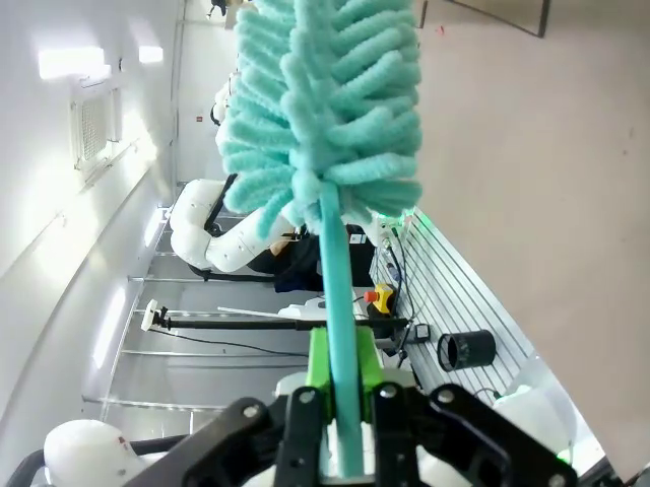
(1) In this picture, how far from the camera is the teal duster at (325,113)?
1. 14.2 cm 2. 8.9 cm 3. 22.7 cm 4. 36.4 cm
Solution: 1
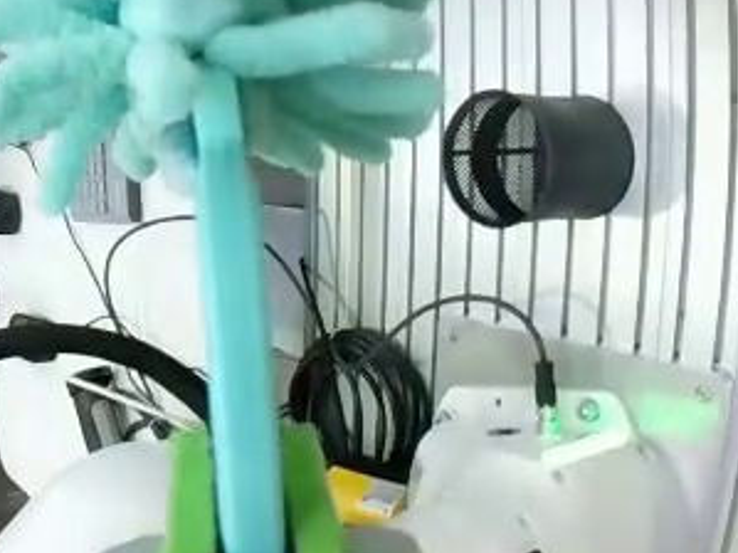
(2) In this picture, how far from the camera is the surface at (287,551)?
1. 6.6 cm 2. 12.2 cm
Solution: 2
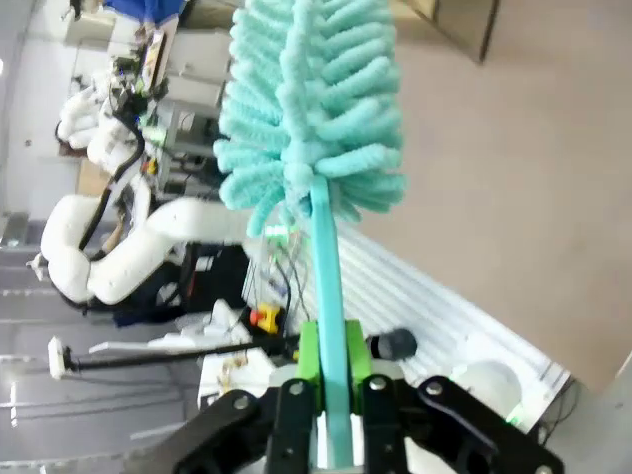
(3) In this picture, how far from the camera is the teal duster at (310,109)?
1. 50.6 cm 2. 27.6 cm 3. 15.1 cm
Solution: 3
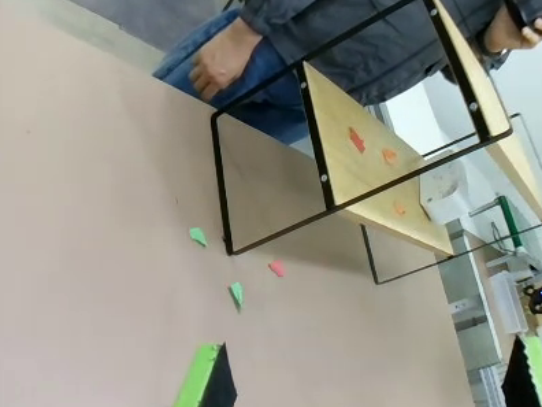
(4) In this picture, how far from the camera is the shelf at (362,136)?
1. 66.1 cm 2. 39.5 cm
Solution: 1
